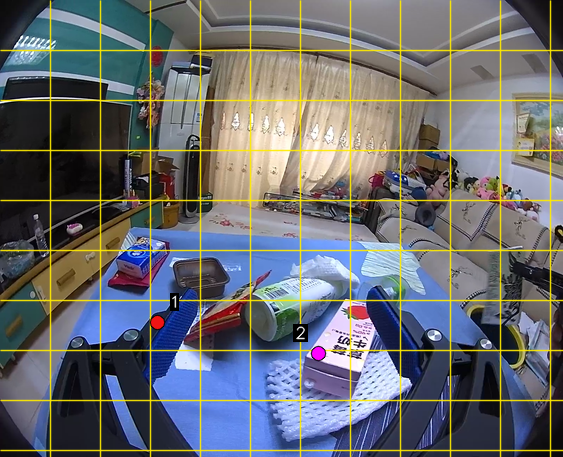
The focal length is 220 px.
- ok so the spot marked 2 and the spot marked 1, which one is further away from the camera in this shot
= spot marked 2
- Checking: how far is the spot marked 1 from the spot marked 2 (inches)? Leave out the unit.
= 5.2
